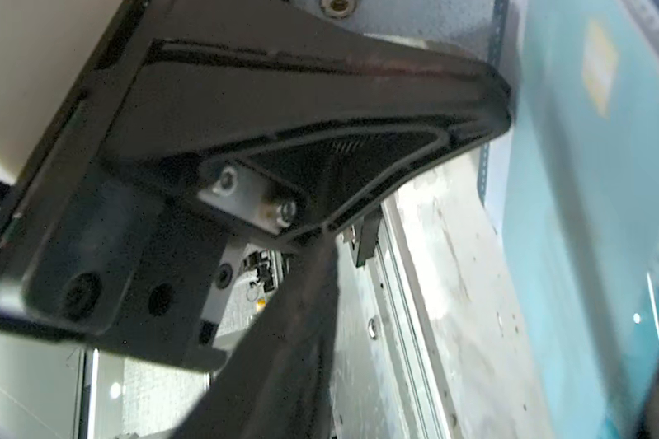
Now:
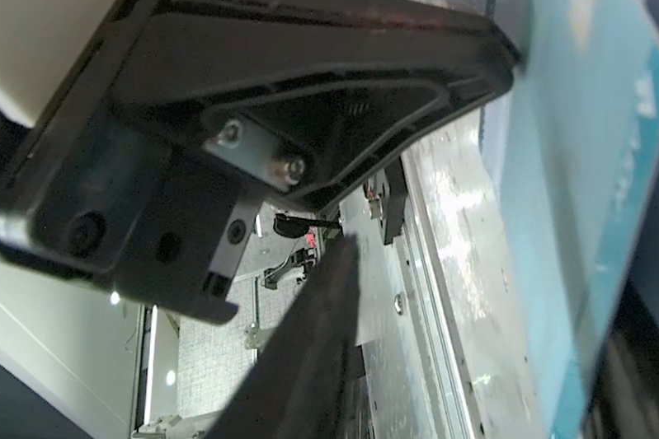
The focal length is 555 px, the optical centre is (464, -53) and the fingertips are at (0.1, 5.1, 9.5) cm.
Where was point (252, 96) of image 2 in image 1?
[252, 146]
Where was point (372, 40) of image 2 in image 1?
[375, 88]
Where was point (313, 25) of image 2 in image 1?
[314, 74]
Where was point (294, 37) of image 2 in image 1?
[295, 86]
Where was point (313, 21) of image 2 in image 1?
[313, 68]
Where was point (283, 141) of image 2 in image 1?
[275, 183]
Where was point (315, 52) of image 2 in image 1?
[317, 101]
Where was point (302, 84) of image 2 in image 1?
[303, 132]
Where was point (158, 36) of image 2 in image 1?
[151, 88]
